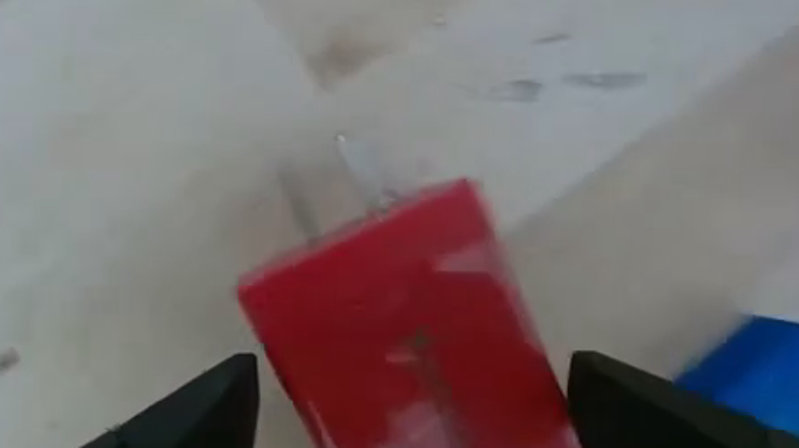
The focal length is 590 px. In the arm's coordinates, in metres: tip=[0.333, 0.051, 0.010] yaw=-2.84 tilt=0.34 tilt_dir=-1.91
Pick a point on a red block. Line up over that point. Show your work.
Red block: at (384, 309)
Where the gripper would land: (409, 371)
Gap right in the image ≈ -0.007 m
Gap up in the image ≈ 0.013 m
Image right, in the arm's axes = (cos(yaw), sin(yaw)) = (cos(-2.84), sin(-2.84)) = (-0.955, -0.297)
Image up, in the arm's axes = (-sin(yaw), cos(yaw)) = (0.297, -0.955)
Move = gap right × image right + gap up × image up = -0.007 × (-0.955, -0.297) + 0.013 × (0.297, -0.955) = (0.011, -0.010) m
Target = tip + move = (0.333, 0.051) + (0.011, -0.010) = (0.344, 0.041) m
Length of the move = √(0.011² + (-0.010)²) = 0.015 m
Lined up before moving (within 0.02 m)? 0.015 < 0.02, so yes
